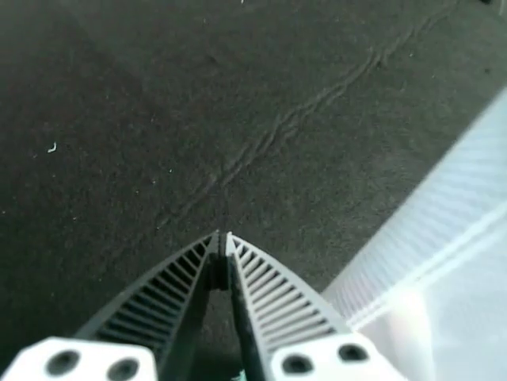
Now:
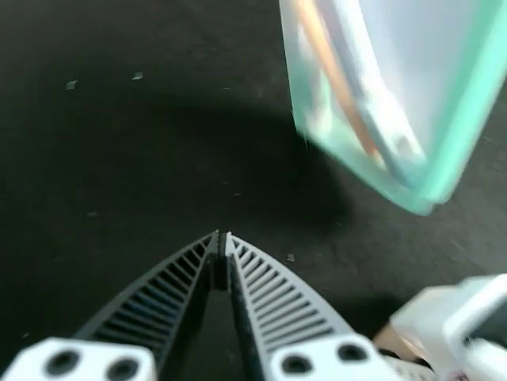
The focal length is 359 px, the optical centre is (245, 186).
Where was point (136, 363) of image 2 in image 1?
on the gripper
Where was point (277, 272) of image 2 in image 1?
on the gripper
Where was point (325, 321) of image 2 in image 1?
on the gripper
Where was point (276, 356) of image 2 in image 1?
on the gripper
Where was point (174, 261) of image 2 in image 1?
on the gripper
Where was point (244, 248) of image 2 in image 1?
on the gripper
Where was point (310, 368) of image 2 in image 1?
on the gripper
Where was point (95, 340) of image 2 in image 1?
on the gripper
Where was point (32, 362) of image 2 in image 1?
on the gripper
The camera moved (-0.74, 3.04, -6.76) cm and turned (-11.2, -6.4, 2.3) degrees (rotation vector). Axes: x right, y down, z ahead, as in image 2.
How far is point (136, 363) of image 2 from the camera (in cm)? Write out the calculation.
Match in image 1: it moves with the camera, so can't triangulate
Estimated depth ≈ 7.2 cm
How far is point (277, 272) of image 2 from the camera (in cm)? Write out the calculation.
Match in image 1: it moves with the camera, so can't triangulate
Estimated depth ≈ 10.8 cm
